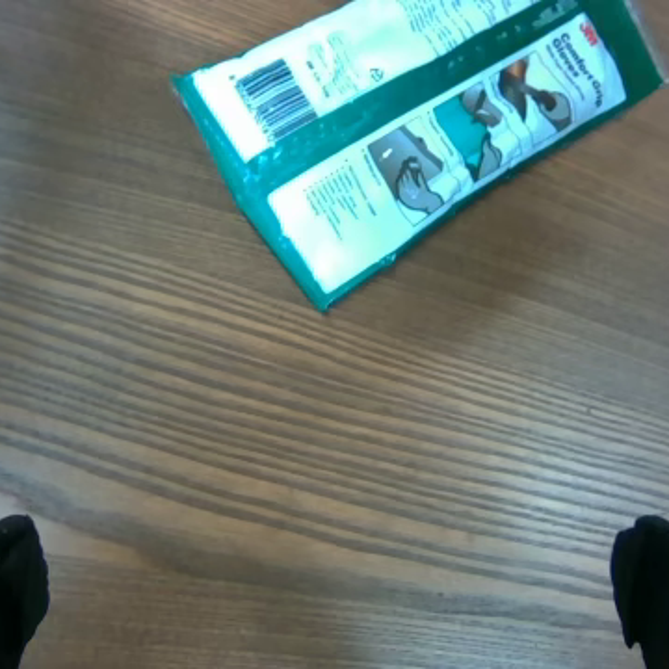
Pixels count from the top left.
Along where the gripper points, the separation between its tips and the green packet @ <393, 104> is 11.0 inches.
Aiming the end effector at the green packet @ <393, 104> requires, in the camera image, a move up.
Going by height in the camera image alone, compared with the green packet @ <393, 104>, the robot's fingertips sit lower.
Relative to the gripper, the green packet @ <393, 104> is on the right.
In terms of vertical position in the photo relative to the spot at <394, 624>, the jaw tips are further up.
